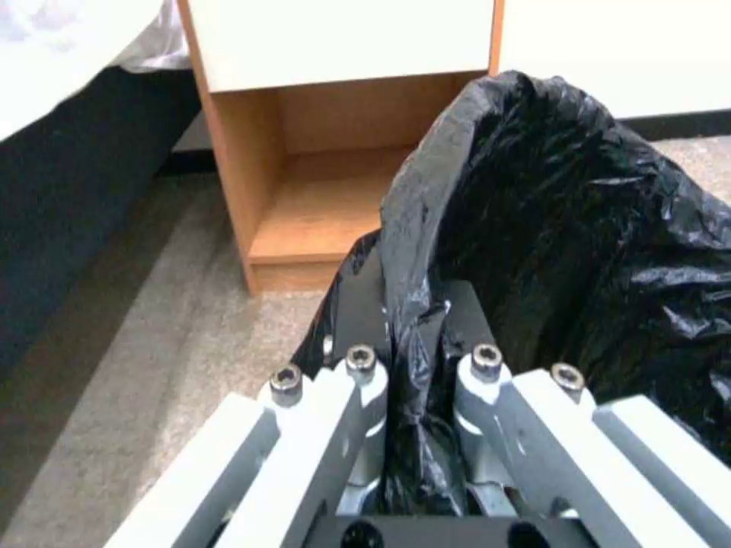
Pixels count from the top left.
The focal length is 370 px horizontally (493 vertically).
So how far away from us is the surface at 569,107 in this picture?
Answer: about 6.4 inches
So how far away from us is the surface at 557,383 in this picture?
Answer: about 3.3 inches
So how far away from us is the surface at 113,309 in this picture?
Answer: about 26.4 inches
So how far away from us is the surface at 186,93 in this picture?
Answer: about 25.3 inches
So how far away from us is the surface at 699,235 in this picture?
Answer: about 7.0 inches
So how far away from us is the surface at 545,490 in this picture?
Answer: about 2.8 inches
